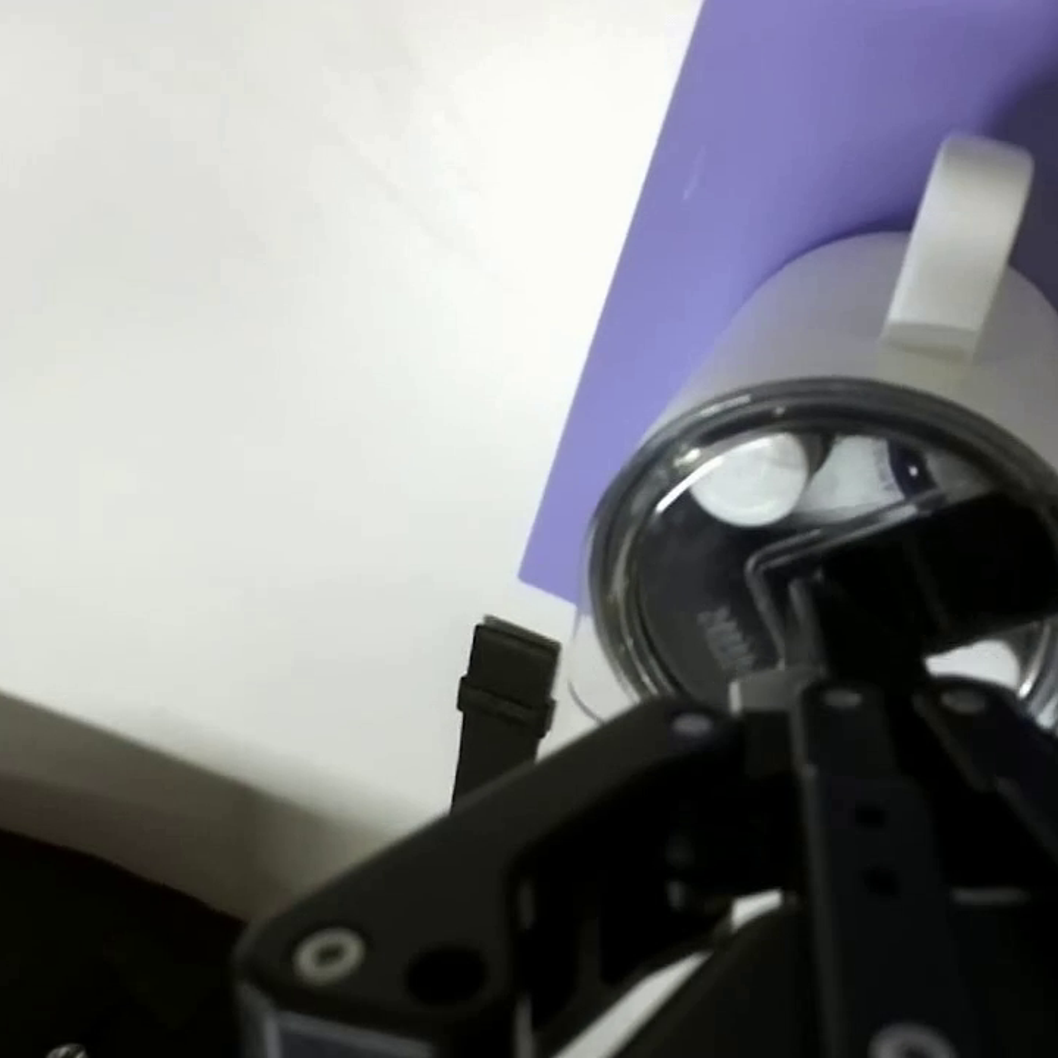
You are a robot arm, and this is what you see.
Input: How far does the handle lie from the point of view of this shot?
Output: 16.0 centimetres
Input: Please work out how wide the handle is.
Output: 1.5 centimetres
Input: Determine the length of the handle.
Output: 3.4 centimetres
